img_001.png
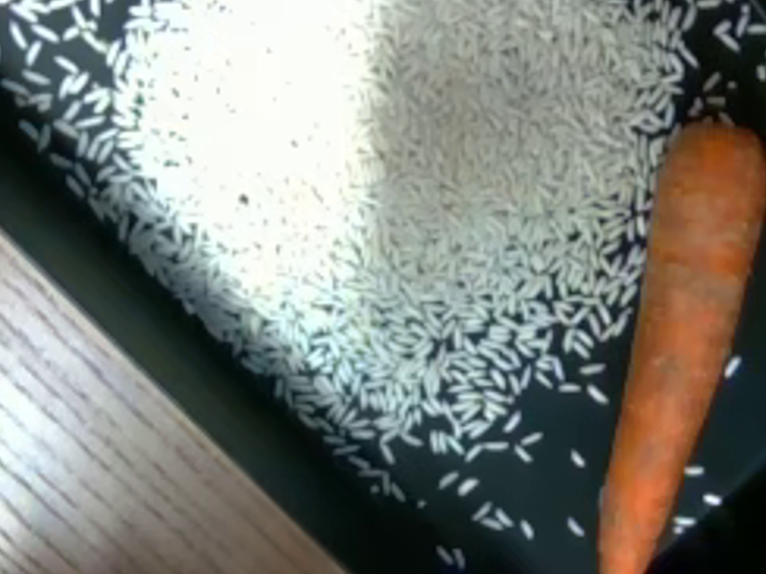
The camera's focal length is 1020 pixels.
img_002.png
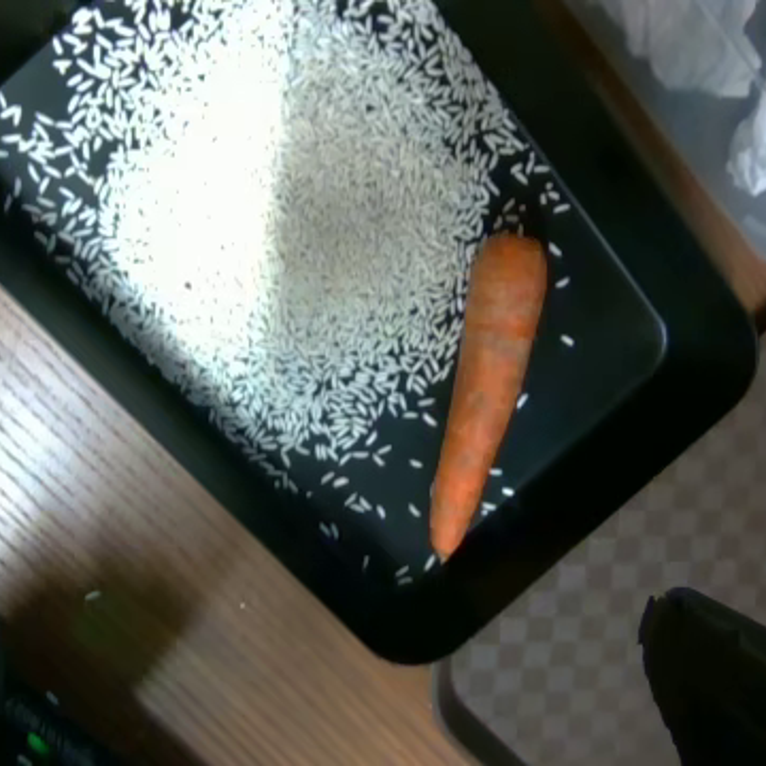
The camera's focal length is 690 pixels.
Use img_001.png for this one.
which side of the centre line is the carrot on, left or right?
Right
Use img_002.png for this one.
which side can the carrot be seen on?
Right
